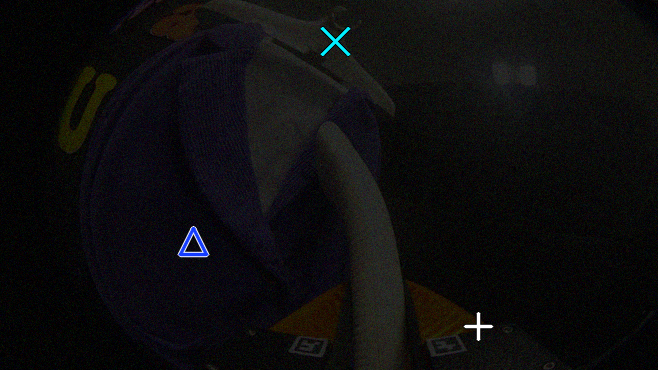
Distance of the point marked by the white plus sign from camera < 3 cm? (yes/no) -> No
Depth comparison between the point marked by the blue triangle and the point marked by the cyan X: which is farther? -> The point marked by the cyan X
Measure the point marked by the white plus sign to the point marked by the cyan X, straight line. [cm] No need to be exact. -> Approx. 37 cm
